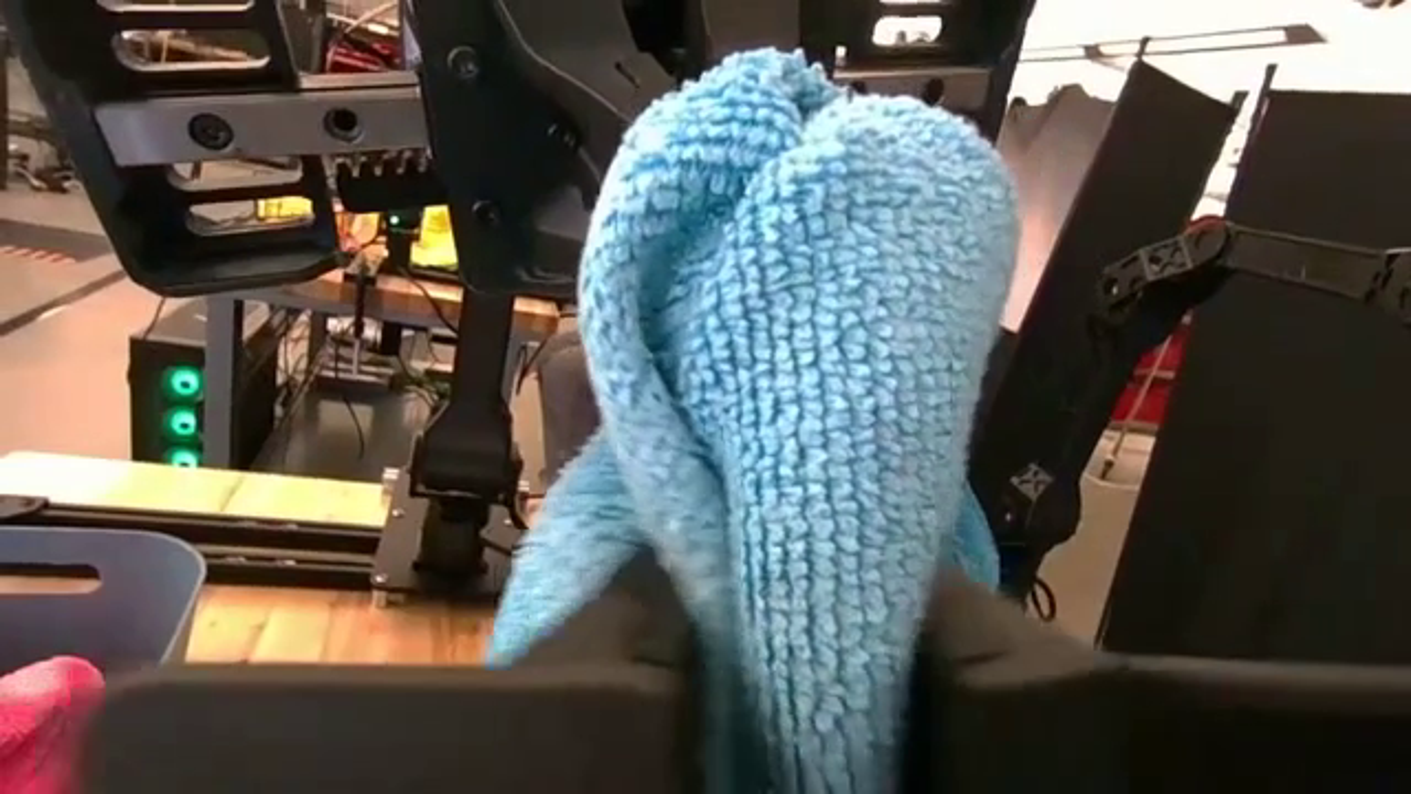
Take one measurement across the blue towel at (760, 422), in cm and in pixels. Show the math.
Real size: about 4.0 cm
Edges: (594, 383), (965, 471)
Size in pixels = sqrt((965 - 594)^2 + (471 - 383)^2) = 381 px
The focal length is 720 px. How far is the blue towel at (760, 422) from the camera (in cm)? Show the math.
Distance from the camera = focal length * real size / size in pixels = 720 * 4.0 / 381 = 7.6 cm
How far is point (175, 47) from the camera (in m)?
0.122
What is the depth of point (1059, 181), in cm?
226.9
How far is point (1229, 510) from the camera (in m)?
1.826
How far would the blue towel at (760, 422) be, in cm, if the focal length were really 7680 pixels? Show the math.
Distance from the camera = focal length * real size / size in pixels = 7680 * 4.0 / 381 = 80.6 cm
